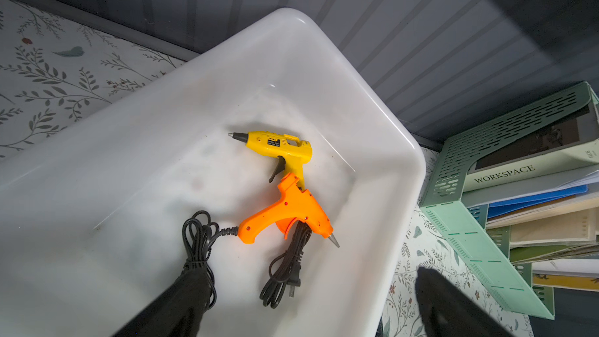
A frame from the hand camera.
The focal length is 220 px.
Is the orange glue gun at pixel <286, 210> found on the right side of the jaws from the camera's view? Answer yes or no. No.
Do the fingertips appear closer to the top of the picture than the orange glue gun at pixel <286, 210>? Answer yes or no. No.
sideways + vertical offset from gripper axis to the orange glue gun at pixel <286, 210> Move 1.1 inches left and 4.4 inches down.
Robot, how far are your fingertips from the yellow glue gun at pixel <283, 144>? Estimated at 10.2 inches.
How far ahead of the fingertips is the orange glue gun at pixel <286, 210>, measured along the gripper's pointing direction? It's 6.9 inches.
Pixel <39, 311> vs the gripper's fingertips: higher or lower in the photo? Pixel <39, 311> is lower in the photo.
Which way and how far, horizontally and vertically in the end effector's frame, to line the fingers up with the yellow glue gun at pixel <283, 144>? You'd move 1.5 inches left and 2.1 inches down.
